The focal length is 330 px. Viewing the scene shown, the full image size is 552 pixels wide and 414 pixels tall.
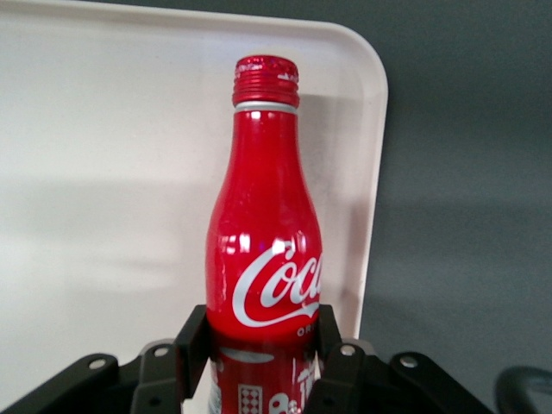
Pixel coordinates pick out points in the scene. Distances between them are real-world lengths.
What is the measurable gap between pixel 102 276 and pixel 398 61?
0.694 feet

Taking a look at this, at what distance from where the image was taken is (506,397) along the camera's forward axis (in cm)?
20.6

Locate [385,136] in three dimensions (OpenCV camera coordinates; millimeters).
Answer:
(60, -40, 189)

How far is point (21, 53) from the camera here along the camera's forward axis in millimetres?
181

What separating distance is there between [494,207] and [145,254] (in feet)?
0.681

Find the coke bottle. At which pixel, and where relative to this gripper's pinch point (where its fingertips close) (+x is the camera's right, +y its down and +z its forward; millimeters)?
(265,234), offset (4, -43, -30)

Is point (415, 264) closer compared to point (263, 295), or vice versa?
point (263, 295)

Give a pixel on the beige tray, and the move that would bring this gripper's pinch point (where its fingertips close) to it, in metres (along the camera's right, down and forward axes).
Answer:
(104, 147), offset (-0.090, -0.088, 0.033)

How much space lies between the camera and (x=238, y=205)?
0.129 m

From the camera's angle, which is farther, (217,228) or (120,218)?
(120,218)

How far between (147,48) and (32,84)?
6.7cm

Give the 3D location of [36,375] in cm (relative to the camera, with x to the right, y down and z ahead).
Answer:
(-14.8, 10.3, 20.1)

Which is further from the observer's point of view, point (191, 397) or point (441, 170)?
point (441, 170)

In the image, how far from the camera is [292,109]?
0.445ft

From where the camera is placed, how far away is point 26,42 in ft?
0.590

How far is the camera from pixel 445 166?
0.628 ft

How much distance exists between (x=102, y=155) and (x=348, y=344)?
16.5 cm

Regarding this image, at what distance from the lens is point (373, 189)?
18.8cm

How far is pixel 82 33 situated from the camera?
0.590ft
